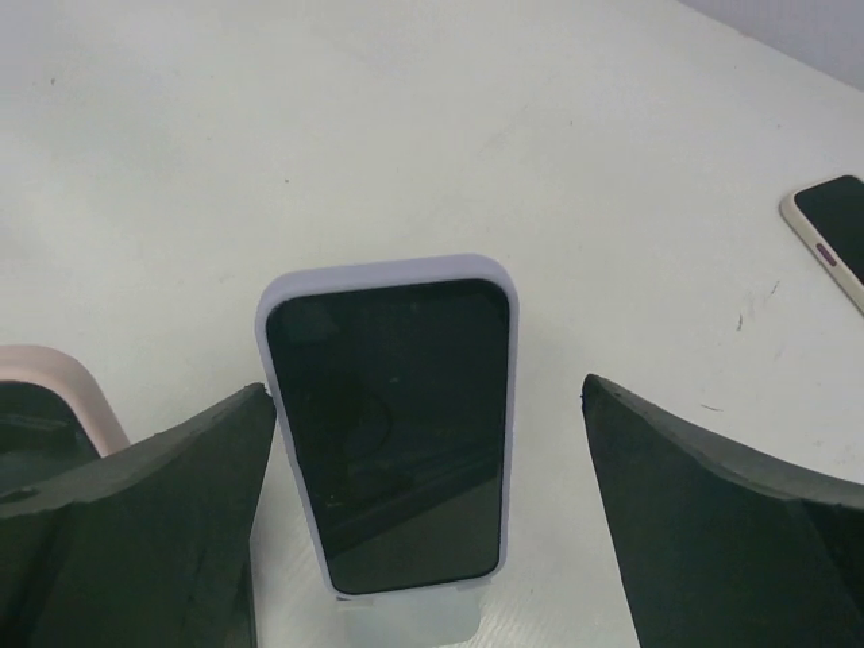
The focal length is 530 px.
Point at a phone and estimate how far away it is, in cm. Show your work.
Pixel: (388, 358)
Edge pixels: (285, 439), (511, 414)
Size in the image = √((511 - 285)² + (439 - 414)²) = 227 px
Actual size ≈ 7.2 cm
Depth = focal length × actual size / size in the image = 530 × 7.2 / 227 = 16.8 cm
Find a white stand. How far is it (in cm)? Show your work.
Pixel: (442, 614)
Edge pixels: (346, 628), (479, 611)
Size in the image = √((479 - 346)² + (628 - 611)²) = 134 px
Actual size ≈ 6.6 cm
Depth = focal length × actual size / size in the image = 530 × 6.6 / 134 = 26.1 cm
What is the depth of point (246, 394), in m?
0.134
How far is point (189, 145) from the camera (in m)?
0.381
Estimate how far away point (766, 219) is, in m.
0.388
